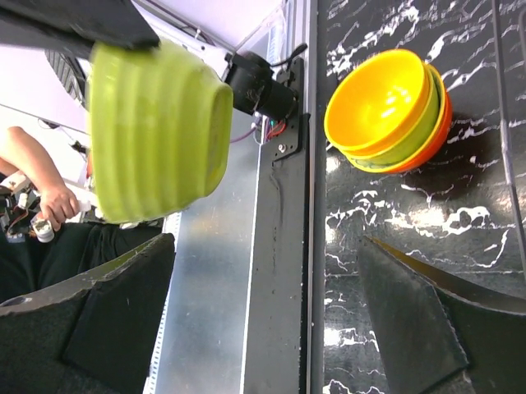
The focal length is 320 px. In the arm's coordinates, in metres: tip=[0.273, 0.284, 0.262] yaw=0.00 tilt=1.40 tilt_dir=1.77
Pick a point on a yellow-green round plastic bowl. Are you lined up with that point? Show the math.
Yellow-green round plastic bowl: pixel (159, 106)
Spot straight below the gripper: (464, 295)
Offset right in the picture ≈ -0.002 m
Offset up in the picture ≈ 0.050 m
Picture right, in the arm's axes = (cos(yaw), sin(yaw)) = (cos(0.00), sin(0.00)) = (1.000, 0.000)
Picture up, in the arm's axes = (-sin(yaw), cos(yaw)) = (0.000, 1.000)
Move = offset right * picture right + offset up * picture up = -0.002 * (1.000, 0.000) + 0.050 * (0.000, 1.000) = (-0.002, 0.050) m
Target = tip + move = (0.273, 0.284) + (-0.002, 0.050) = (0.271, 0.334) m
Length of the move = sqrt((-0.002)^2 + 0.050^2) = 0.050 m
Lined up (within 0.02 m)? 0.050 >= 0.02, so no
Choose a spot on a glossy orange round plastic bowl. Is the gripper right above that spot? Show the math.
Glossy orange round plastic bowl: pixel (376, 104)
Spot straight below the gripper: (464, 295)
Offset right in the picture ≈ -0.015 m
Offset up in the picture ≈ 0.196 m
Picture right, in the arm's axes = (cos(yaw), sin(yaw)) = (cos(0.00), sin(0.00)) = (1.000, 0.000)
Picture up, in the arm's axes = (-sin(yaw), cos(yaw)) = (0.000, 1.000)
Move = offset right * picture right + offset up * picture up = -0.015 * (1.000, 0.000) + 0.196 * (0.000, 1.000) = (-0.015, 0.196) m
Target = tip + move = (0.273, 0.284) + (-0.015, 0.196) = (0.258, 0.480) m
Length of the move = sqrt((-0.015)^2 + 0.196^2) = 0.197 m
Lined up (within 0.02 m)? 0.197 >= 0.02, so no
